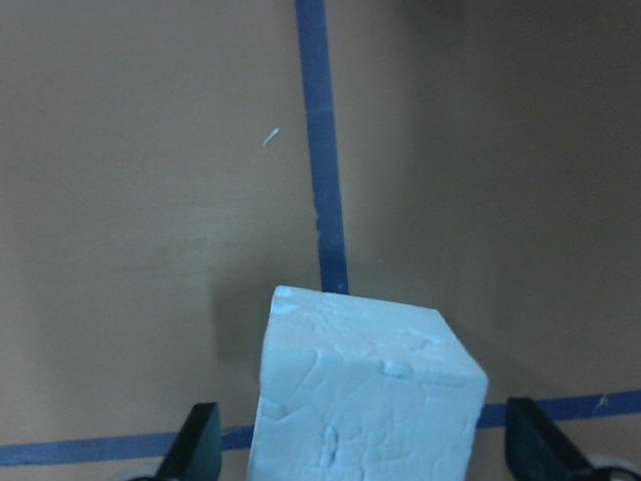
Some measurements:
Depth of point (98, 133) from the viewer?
I'd estimate 16.8 cm.
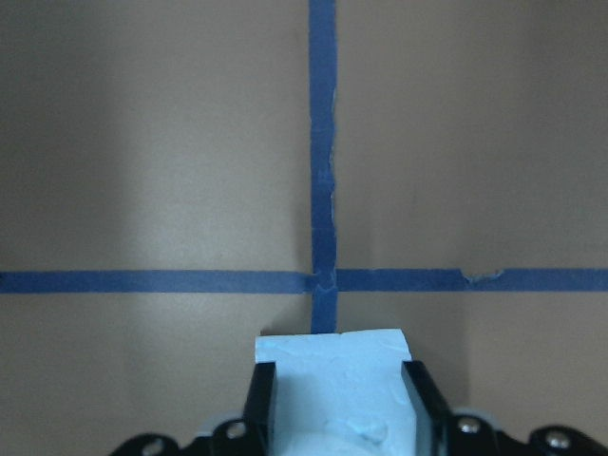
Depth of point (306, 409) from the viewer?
I'd estimate 14.7 cm.
